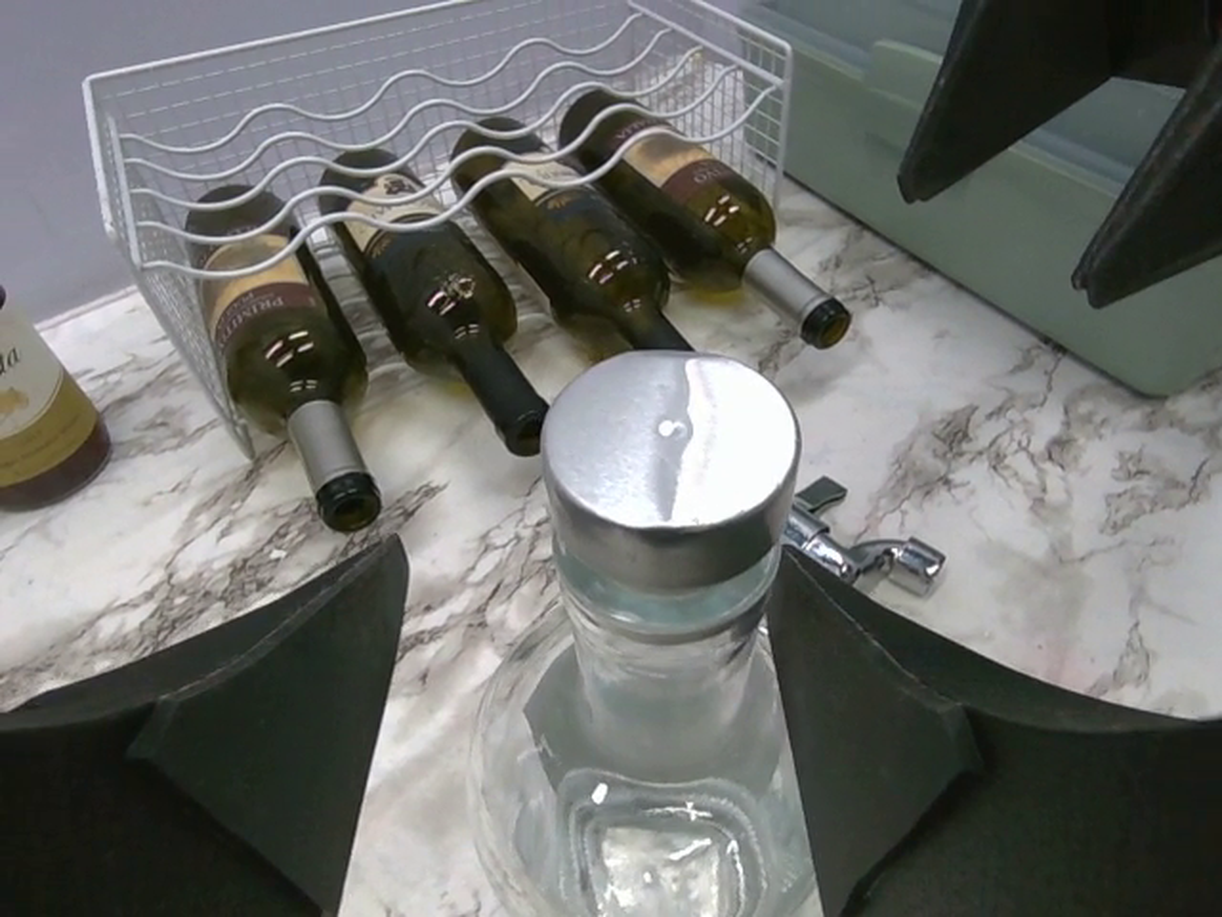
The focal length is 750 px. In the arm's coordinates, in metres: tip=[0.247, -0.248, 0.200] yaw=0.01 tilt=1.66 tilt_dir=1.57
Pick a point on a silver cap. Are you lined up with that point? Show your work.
Silver cap: at (673, 449)
Spot straight below the gripper: (619, 864)
Gap right in the picture: about 0.016 m
Gap up in the picture: about -0.027 m (measured parallel to the ground, though from here the point appears above the landing spot)
Picture right, in the arm's axes = (cos(yaw), sin(yaw)) = (cos(0.01), sin(0.01)) = (1.000, 0.010)
Picture up, in the arm's axes = (-sin(yaw), cos(yaw)) = (-0.010, 1.000)
Move = gap right * picture right + gap up * picture up = 0.016 * (1.000, 0.010) + (-0.027) * (-0.010, 1.000) = (0.016, -0.027) m
New position = tip + move = (0.247, -0.248) + (0.016, -0.027) = (0.263, -0.275) m
Length of the move = sqrt(0.016^2 + (-0.027)^2) = 0.031 m
Lined up (within 0.02 m)? 0.031 >= 0.02, so no
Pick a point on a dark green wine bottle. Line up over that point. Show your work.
Dark green wine bottle: at (600, 276)
Spot straight below the gripper: (619, 864)
Gap right in the picture: about -0.006 m
Gap up in the picture: about 0.287 m
Picture right, in the arm's axes = (cos(yaw), sin(yaw)) = (cos(0.01), sin(0.01)) = (1.000, 0.010)
Picture up, in the arm's axes = (-sin(yaw), cos(yaw)) = (-0.010, 1.000)
Move = gap right * picture right + gap up * picture up = -0.006 * (1.000, 0.010) + 0.287 * (-0.010, 1.000) = (-0.009, 0.287) m
New position = tip + move = (0.247, -0.248) + (-0.009, 0.287) = (0.238, 0.039) m
Length of the move = sqrt((-0.009)^2 + 0.287^2) = 0.287 m
Already lined up (within 0.02 m)? 0.287 >= 0.02, so no
